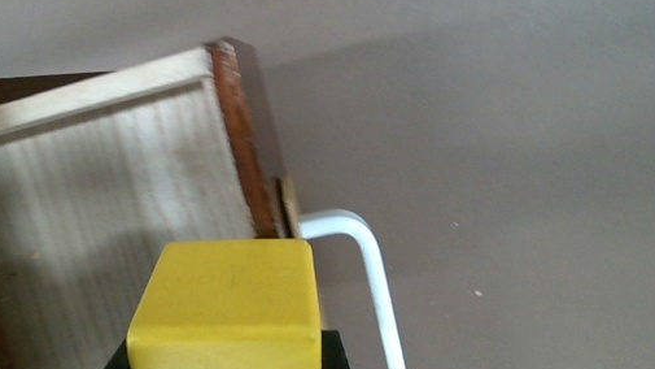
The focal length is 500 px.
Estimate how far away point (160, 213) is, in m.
0.239
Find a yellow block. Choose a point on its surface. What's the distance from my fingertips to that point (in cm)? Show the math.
Where the fingertips would meet: pixel (232, 355), depth ≈ 16.4 cm
Yellow block: pixel (223, 338), depth ≈ 12.2 cm
Forward = object depth − fingertip depth = 12.2 − 16.4 = -4.2 cm
Right of the fingertips ≈ 0.1 cm
Down from the fingertips ≈ -1.9 cm
Distance = √(forward² + right² + down²) = √((-4.2)² + 0.1² + (-1.9)²) = 4.6 cm
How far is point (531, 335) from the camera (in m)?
0.365
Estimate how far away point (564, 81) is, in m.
0.324
